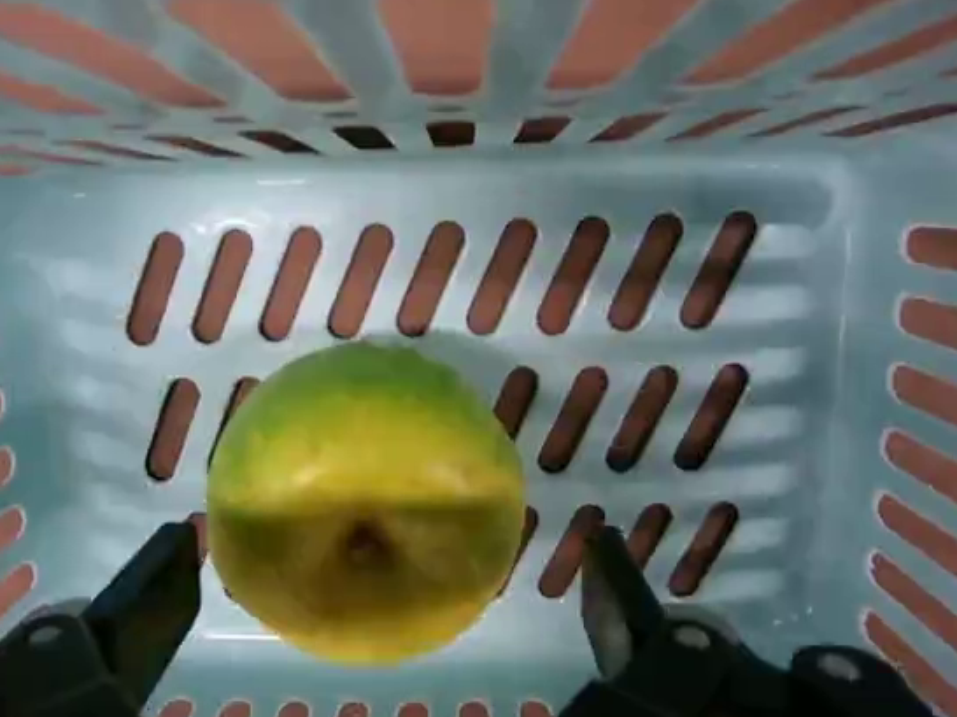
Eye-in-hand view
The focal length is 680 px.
What is the fingertip distance to the basket at x=395, y=239?
91 mm
